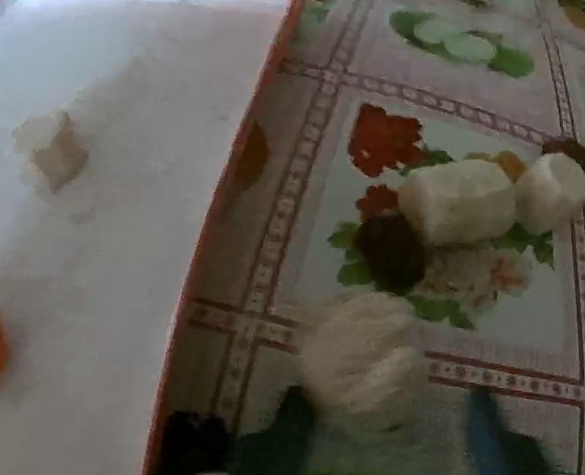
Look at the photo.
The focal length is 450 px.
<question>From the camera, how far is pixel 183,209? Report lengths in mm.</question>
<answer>Pixel 183,209 sits about 151 mm away.</answer>
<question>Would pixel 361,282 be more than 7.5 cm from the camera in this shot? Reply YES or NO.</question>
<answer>YES</answer>
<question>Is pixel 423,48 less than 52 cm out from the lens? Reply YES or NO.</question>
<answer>YES</answer>
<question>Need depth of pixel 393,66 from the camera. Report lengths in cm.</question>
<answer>Roughly 20.3 cm from the viewpoint.</answer>
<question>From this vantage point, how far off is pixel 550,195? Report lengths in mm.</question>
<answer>143 mm, roughly.</answer>
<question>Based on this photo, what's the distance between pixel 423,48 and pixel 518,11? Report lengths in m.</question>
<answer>Close to 0.113 m.</answer>
